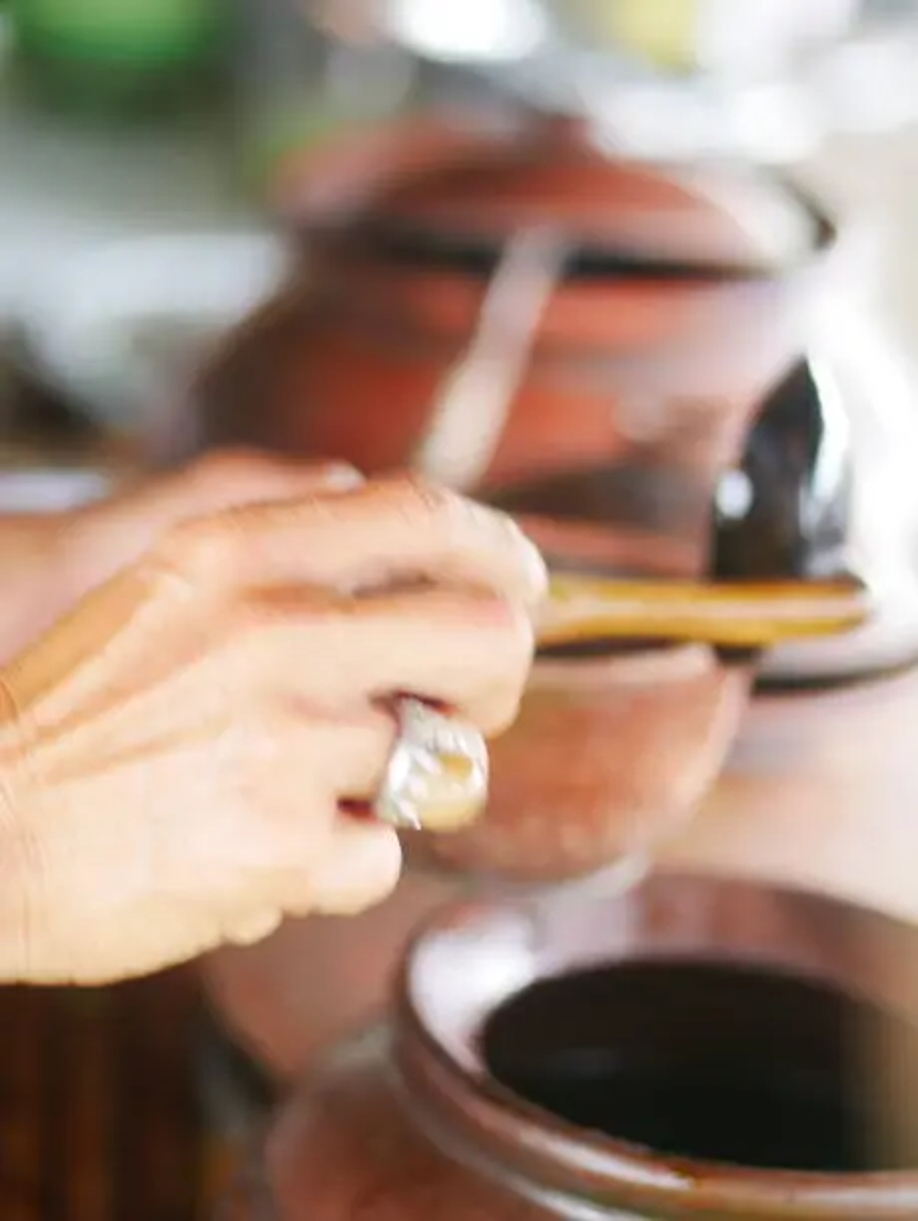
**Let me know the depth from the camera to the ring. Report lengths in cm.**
55.4cm

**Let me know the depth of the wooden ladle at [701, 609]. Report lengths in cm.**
58.6cm

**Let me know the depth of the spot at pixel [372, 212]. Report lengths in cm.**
76.2cm

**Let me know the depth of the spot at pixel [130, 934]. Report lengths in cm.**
55.0cm

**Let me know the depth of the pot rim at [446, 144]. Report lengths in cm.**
80.7cm

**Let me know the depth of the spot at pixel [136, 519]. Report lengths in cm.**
67.2cm

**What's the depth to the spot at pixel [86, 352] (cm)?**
94.4cm

